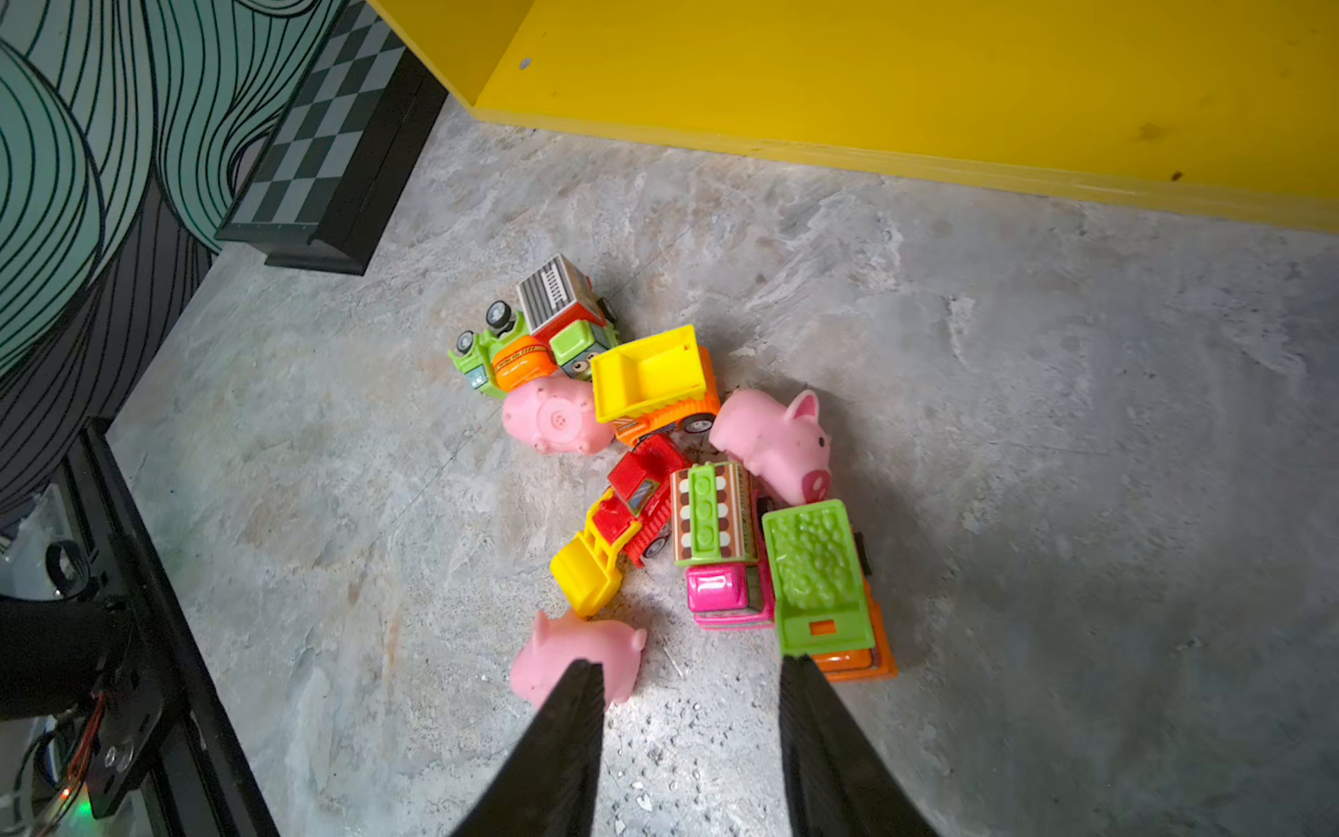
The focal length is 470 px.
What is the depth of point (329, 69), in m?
0.385
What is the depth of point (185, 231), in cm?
47.7
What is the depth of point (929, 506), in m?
0.149
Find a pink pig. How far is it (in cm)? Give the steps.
Location: (774, 437)
Edges: (717, 447), (829, 447)
Span in the image = 829 - 717 = 112 px
Actual span ~ 3.6 cm
Distance from the camera = focal length * actual span / span in the image = 470 * 3.6 / 112 = 15.1 cm
